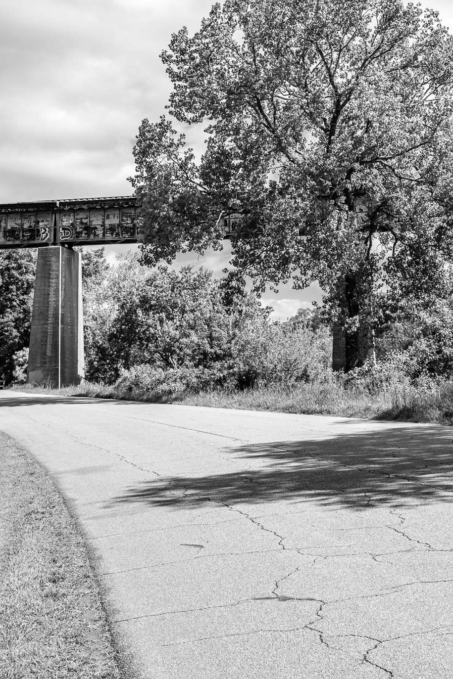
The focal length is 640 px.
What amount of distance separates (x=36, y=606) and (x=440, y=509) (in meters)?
3.24

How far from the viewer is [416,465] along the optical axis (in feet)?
24.0

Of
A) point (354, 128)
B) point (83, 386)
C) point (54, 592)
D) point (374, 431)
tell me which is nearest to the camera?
point (54, 592)

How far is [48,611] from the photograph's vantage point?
3852mm

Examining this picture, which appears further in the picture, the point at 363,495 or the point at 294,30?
the point at 294,30

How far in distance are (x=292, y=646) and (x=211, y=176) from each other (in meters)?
22.4

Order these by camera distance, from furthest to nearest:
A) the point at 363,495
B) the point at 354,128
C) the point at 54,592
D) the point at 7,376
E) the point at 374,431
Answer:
1. the point at 7,376
2. the point at 354,128
3. the point at 374,431
4. the point at 363,495
5. the point at 54,592

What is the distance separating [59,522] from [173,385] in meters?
21.0

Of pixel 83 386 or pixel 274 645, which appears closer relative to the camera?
pixel 274 645

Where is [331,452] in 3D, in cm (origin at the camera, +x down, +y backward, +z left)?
(151, -863, -141)

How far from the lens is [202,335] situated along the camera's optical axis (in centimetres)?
2690

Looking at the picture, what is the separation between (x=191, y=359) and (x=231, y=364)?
79.3 inches

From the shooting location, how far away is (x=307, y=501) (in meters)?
6.01

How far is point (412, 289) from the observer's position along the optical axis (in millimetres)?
23006

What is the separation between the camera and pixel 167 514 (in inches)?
239

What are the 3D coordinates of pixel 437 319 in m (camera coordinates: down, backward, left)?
(-0.60, -19.34, -6.35)

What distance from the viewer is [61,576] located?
14.9 ft

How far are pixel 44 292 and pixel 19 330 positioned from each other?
1903 centimetres

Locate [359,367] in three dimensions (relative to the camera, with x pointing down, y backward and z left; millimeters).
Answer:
(948, -22064, -4546)

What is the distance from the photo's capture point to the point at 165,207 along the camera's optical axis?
23772 mm

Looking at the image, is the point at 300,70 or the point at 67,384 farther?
the point at 67,384

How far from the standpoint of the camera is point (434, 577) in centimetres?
387

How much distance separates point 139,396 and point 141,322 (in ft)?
46.9
